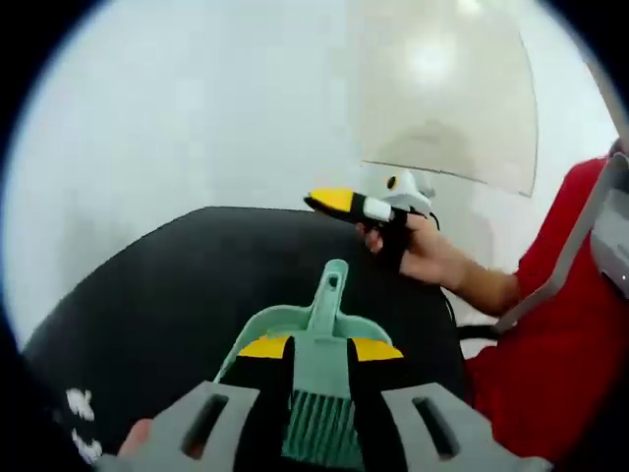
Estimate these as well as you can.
(1) Can you tell how far the spot at column 242, row 283 is from the camera in centimetres?
Solution: Estimated at 27.8 cm.
(2) Estimate how far from the lens the spot at column 345, row 288 is. Report lengths in centimetres.
Solution: 27.6 cm, roughly.
(3) Straight-line distance, the spot at column 278, row 216 to the spot at column 341, row 311 in centimetres?
Solution: Best guess: 36.8 cm.
(4) Please compute the straight-line distance between the spot at column 254, row 190 and the spot at column 211, row 200. Report lengths in centimetres.
Solution: 19.7 cm or so.
(5) the spot at column 278, row 216 vs the spot at column 485, row 273, which is further away
Solution: It would be the spot at column 278, row 216.
(6) How far off is the spot at column 345, row 288 from the spot at column 485, row 273 in centimetres?
Solution: Around 22.7 cm.
(7) Compute the depth of the spot at column 341, row 311 in camera coordinates. Report lengths in centimetres.
Solution: Somewhere near 23.6 cm.
